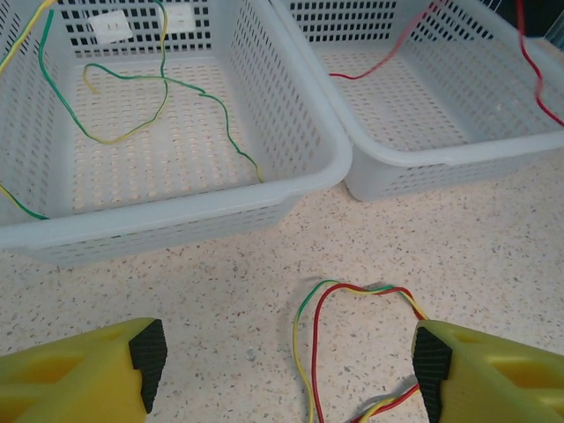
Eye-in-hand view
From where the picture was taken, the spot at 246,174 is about 35 cm away.
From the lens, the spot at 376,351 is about 26 cm away.
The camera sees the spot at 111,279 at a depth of 27 cm.
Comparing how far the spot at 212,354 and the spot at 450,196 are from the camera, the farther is the spot at 450,196.
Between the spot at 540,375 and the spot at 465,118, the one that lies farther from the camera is the spot at 465,118.
